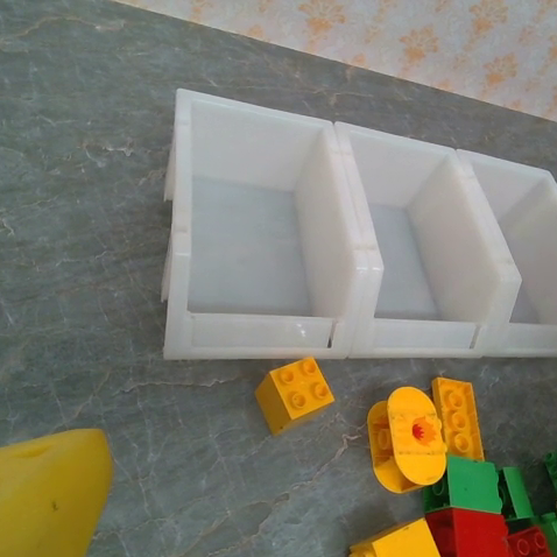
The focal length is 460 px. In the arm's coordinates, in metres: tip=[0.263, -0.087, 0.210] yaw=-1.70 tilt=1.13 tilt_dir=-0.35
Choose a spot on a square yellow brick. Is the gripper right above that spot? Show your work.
Square yellow brick: at (293, 393)
Going straight down, the gripper lands at: (182, 548)
Gap right in the picture ≈ 0.044 m
Gap up in the picture ≈ 0.079 m
Picture right, in the arm's axes = (cos(yaw), sin(yaw)) = (cos(-1.70), sin(-1.70)) = (-0.129, -0.992)
Picture up, in the arm's axes = (-sin(yaw), cos(yaw)) = (0.992, -0.129)
Move = gap right * picture right + gap up * picture up = 0.044 * (-0.129, -0.992) + 0.079 * (0.992, -0.129) = (0.073, -0.054) m
Target = tip + move = (0.263, -0.087) + (0.073, -0.054) = (0.336, -0.141) m
Length of the move = sqrt(0.073^2 + (-0.054)^2) = 0.091 m
Lined up (within 0.02 m)? 0.091 >= 0.02, so no
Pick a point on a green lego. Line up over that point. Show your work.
Green lego: at (466, 486)
Going straight down, the gripper lands at: (182, 548)
Gap right in the picture ≈ 0.167 m
Gap up in the picture ≈ 0.038 m
Picture right, in the arm's axes = (cos(yaw), sin(yaw)) = (cos(-1.70), sin(-1.70)) = (-0.129, -0.992)
Picture up, in the arm's axes = (-sin(yaw), cos(yaw)) = (0.992, -0.129)
Move = gap right * picture right + gap up * picture up = 0.167 * (-0.129, -0.992) + 0.038 * (0.992, -0.129) = (0.016, -0.171) m
Target = tip + move = (0.263, -0.087) + (0.016, -0.171) = (0.279, -0.258) m
Length of the move = sqrt(0.016^2 + (-0.171)^2) = 0.172 m
Lined up to begin with (within 0.02 m)? 0.172 >= 0.02, so no
